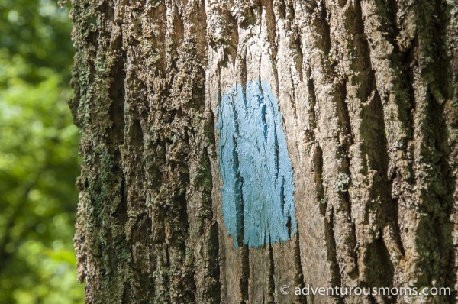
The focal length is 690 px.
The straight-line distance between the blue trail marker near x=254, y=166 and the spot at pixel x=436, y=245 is 16.9 cm.
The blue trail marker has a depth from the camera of 62.3 cm.
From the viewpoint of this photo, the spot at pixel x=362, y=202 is 57.8 cm away.
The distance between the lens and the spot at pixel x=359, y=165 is 58.2 cm.
